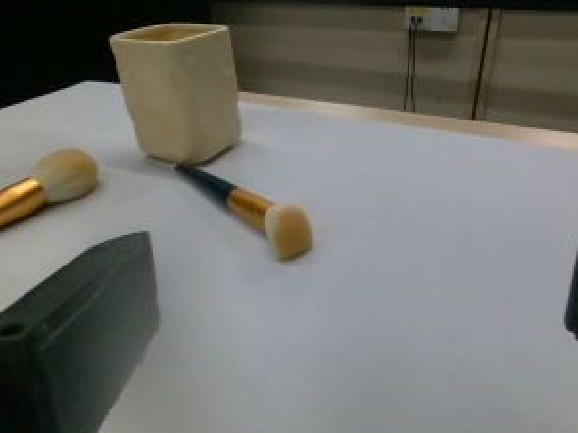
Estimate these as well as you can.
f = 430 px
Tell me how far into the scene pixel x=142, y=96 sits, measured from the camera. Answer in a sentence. Looking through the camera, pixel x=142, y=96 is about 37.1 cm away.
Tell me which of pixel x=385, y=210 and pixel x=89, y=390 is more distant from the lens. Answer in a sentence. Of the two, pixel x=385, y=210 and pixel x=89, y=390, the farther is pixel x=385, y=210.
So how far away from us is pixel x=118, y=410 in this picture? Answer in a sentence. Pixel x=118, y=410 lies at roughly 19.1 cm from the camera.
